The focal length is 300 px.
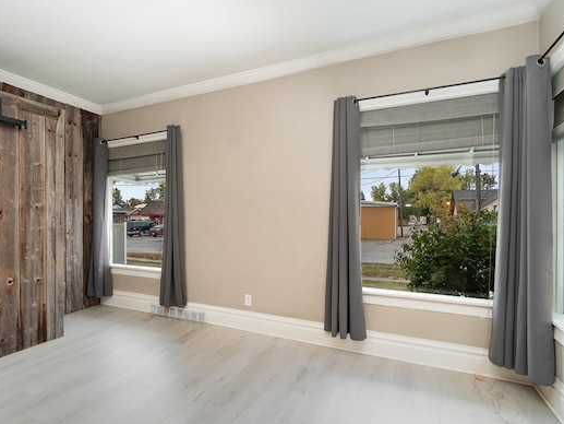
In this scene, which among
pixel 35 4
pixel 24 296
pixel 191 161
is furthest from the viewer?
pixel 191 161

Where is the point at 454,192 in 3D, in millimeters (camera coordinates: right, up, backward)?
(1404, 156, -2625)

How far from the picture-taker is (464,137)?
8.11 feet

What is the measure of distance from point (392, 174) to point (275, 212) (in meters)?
1.13

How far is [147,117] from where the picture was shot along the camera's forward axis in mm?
3712

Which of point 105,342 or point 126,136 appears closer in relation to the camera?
point 105,342

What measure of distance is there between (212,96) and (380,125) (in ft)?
6.00

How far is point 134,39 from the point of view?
2.49 m

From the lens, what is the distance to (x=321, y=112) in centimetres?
286

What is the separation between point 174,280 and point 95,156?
2012mm

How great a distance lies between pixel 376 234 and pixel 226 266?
1.57m

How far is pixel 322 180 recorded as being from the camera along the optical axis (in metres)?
2.86

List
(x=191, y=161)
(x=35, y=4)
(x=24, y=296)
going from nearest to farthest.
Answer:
(x=35, y=4)
(x=24, y=296)
(x=191, y=161)

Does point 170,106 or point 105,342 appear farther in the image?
point 170,106

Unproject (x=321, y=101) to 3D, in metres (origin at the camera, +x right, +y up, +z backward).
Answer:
(0.35, 1.03, -2.87)

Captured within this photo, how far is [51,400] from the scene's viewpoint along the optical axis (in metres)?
1.86

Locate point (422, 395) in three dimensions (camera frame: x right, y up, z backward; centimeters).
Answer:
(94, -123, -212)

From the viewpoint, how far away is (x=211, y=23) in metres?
2.33

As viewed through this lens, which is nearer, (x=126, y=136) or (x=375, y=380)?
(x=375, y=380)

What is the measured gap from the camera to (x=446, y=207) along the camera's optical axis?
265 centimetres

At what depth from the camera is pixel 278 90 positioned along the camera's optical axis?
120 inches

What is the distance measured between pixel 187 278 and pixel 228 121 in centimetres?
183

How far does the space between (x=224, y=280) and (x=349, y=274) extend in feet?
4.52
